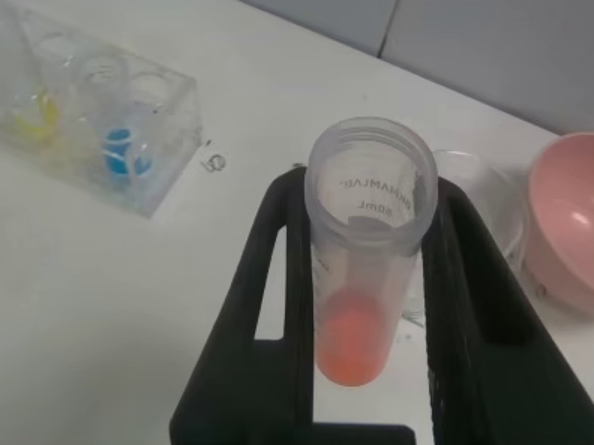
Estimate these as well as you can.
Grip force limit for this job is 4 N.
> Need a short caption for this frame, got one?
Gripper holding a clear tube above a white table
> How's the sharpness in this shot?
It's a bit soft overall, with the background items looking blurry.
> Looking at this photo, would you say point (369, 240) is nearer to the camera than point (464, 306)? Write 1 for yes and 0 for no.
0
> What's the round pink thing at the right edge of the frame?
A pink bowl or cup, partly cut off
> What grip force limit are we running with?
The grip force limit is 4 N.
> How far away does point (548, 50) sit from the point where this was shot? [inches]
16 inches.
